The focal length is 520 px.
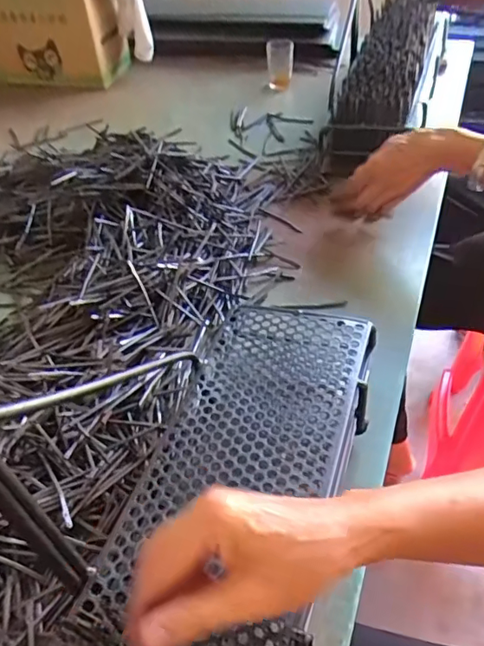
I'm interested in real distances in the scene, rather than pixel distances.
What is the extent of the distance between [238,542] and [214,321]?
0.42 m

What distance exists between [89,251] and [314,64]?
2.807 ft

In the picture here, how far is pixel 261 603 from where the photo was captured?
0.24 metres

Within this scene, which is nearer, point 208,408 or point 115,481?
point 115,481

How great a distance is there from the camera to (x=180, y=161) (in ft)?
2.64

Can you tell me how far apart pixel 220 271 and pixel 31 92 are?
98.4cm

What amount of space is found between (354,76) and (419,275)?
37.3 centimetres

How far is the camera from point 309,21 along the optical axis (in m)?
1.31

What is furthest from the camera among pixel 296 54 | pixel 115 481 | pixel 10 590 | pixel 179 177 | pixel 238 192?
pixel 296 54

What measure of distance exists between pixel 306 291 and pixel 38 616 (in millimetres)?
484

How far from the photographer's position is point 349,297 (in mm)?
735

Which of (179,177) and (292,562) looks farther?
(179,177)

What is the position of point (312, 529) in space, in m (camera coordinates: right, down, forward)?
(0.036, 0.104, 0.253)

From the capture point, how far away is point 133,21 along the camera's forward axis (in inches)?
51.32

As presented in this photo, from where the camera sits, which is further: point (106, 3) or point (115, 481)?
point (106, 3)

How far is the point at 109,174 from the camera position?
784 mm

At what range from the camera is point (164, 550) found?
257 millimetres

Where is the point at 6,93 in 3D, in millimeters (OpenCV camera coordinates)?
(-589, -564, 1413)

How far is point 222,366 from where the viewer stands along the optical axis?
0.55 meters

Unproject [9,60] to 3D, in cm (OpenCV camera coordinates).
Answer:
(-54.8, -60.9, 134.5)

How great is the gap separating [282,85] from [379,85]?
0.41m

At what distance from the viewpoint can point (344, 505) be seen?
276mm

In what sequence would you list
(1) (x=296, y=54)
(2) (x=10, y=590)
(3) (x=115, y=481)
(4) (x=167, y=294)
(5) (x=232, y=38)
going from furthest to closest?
(5) (x=232, y=38) → (1) (x=296, y=54) → (4) (x=167, y=294) → (3) (x=115, y=481) → (2) (x=10, y=590)
